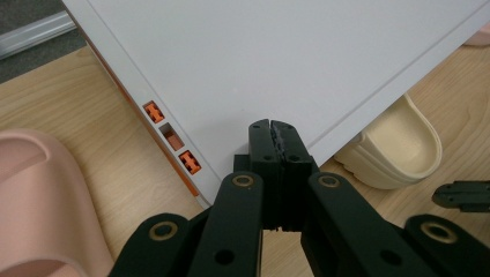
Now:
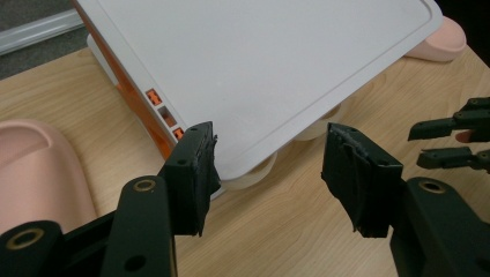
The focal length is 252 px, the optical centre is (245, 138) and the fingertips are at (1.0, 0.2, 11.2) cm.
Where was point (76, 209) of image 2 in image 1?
[79, 225]
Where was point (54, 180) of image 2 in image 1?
[54, 197]
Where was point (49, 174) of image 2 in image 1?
[47, 191]
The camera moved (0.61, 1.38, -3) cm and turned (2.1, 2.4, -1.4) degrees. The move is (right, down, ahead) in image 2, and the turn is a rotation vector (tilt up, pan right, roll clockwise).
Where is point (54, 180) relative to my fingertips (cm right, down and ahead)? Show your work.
Same point in image 1: (54, 197)
Lens distortion: small
Corrected for the turn = (54, 197) rotated by (-2.1, -2.4, 1.4) degrees = (33, 204)
Shift in y = 204 - 180 = 24 px
Pixels from centre = 204 - 138 = 66 px
Depth = (focal length * move down - pixels from centre * move ahead) / shift = (252 * 1.38 - 66 * (-3)) / 24 = (347.76 - (-198)) / 24 = 545.76 / 24 = 22.7 cm
Right of the camera ~ -17.3 cm
Down from the camera ~ 3.9 cm
Offset = (right, down, depth) - fingertips = (-17.3, 3.9, 22.7) - (1.0, 0.2, 11.2) = (-18.3, 3.7, 11.5) cm
If I closed now, would that point be between the fingertips? no
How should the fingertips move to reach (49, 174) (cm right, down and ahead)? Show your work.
Same point in image 1: (47, 191)
Lens distortion: small
Corrected for the turn = (47, 191) rotated by (-2.1, -2.4, 1.4) degrees = (26, 198)
Shift in y = 198 - 174 = 24 px
Pixels from centre = 198 - 138 = 60 px
Depth = (focal length * move down - pixels from centre * move ahead) / shift = (252 * 1.38 - 60 * (-3)) / 24 = (347.76 - (-180)) / 24 = 527.76 / 24 = 22.0 cm
Right of the camera ~ -17.3 cm
Down from the camera ~ 3.2 cm
Offset = (right, down, depth) - fingertips = (-17.3, 3.2, 22.0) - (1.0, 0.2, 11.2) = (-18.3, 3.0, 10.8) cm
If I closed now, would that point be between the fingertips? no
